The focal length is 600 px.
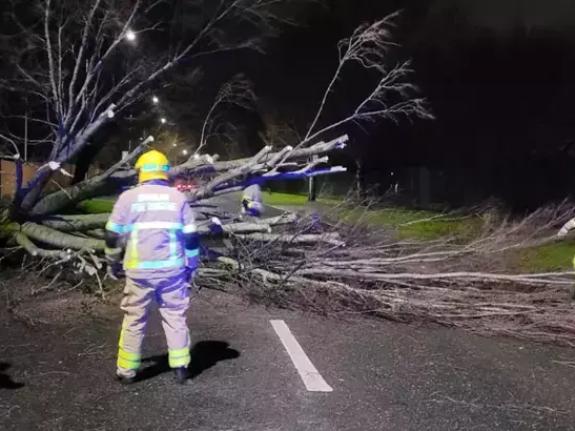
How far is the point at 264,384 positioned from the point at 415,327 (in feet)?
7.76

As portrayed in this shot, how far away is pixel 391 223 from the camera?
886 cm

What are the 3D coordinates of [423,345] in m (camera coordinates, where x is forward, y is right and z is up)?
(5.68, 1.29, -1.24)

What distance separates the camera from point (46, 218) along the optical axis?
8.58 m

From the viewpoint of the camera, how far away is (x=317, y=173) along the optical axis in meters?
8.13

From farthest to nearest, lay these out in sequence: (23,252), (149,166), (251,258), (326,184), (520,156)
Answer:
1. (326,184)
2. (520,156)
3. (23,252)
4. (251,258)
5. (149,166)

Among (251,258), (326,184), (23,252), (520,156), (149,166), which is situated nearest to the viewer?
(149,166)

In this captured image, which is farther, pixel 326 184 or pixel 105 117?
pixel 326 184

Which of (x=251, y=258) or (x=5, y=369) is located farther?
(x=251, y=258)

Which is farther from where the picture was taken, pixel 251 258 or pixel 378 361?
pixel 251 258

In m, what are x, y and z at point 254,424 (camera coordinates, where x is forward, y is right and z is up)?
(3.80, -0.21, -1.33)

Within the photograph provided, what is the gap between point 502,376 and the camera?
190 inches

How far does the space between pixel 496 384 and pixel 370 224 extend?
420cm

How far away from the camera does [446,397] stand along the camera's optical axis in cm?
433

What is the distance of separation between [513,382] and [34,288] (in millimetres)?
5299

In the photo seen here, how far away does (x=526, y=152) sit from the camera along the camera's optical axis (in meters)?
26.2

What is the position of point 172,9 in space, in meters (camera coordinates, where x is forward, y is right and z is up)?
(11.60, -2.23, 4.00)

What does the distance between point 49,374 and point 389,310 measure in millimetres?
3587

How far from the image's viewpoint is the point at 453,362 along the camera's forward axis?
17.0 ft

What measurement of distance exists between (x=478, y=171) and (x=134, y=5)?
1990cm

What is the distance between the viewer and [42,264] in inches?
306

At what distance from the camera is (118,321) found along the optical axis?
20.3 feet

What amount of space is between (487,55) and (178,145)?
14528mm
